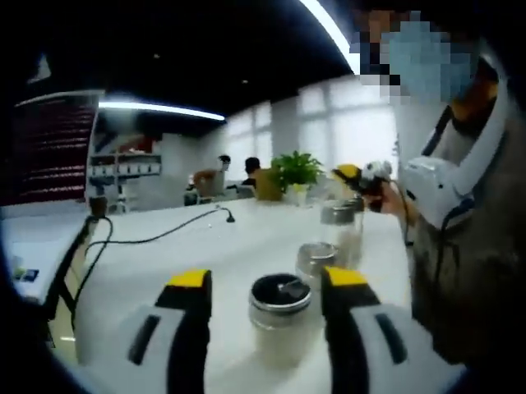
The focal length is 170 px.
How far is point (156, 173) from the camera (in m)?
4.204
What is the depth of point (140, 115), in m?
3.281
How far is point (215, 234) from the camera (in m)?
0.510
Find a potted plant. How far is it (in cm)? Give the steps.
Position in the image: (297, 170)
Edges: (272, 160), (312, 185)
Size in pixels = sqrt((312 - 272)^2 + (185 - 160)^2) = 47 px
Real size ≈ 34.7 cm
Distance from the camera = focal length * real size / size in pixels = 170 * 34.7 / 47 = 125.5 cm
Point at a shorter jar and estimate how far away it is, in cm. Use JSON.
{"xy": [278, 309], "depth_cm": 8.8}
